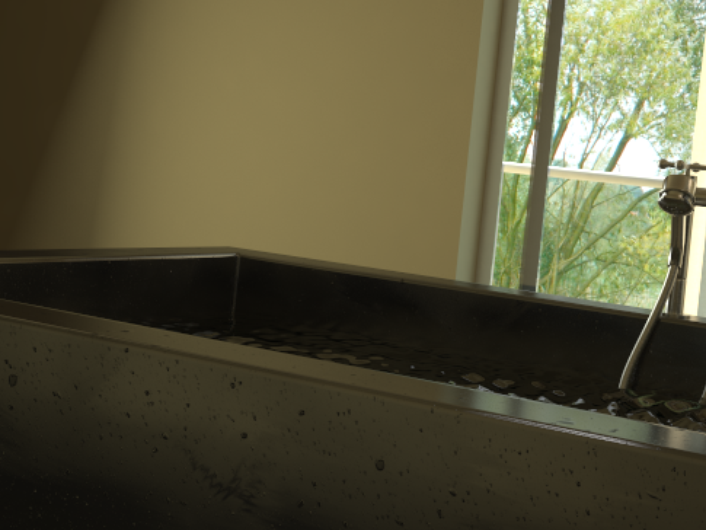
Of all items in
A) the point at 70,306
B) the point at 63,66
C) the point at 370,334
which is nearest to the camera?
the point at 70,306

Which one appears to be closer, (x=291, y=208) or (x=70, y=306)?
(x=70, y=306)

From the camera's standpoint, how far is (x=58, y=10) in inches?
223

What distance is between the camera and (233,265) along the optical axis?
2.43 metres

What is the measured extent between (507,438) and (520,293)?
1.10 metres

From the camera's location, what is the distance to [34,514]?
53.6 inches

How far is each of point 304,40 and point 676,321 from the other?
10.6 feet

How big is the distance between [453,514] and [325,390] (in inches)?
6.4

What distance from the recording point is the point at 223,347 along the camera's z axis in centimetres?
131

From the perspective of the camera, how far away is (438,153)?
15.4 ft

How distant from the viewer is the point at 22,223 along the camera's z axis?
579 cm

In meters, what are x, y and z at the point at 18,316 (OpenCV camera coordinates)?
(-0.35, 0.05, 1.39)

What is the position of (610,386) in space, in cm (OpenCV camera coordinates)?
(40, 19, 199)

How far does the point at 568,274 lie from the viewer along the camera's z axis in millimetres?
4630

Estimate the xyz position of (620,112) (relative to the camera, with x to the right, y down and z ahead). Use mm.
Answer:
(951, -538, 4506)

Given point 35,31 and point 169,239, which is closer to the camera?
point 169,239

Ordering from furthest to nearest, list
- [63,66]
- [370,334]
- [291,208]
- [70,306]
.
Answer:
[63,66], [291,208], [370,334], [70,306]

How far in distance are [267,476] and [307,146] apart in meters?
3.85

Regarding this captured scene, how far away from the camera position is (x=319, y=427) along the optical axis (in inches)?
46.4

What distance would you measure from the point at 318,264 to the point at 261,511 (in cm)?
116

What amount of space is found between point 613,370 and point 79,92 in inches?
158

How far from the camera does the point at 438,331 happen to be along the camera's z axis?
2.21 metres

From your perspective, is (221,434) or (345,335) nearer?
(221,434)
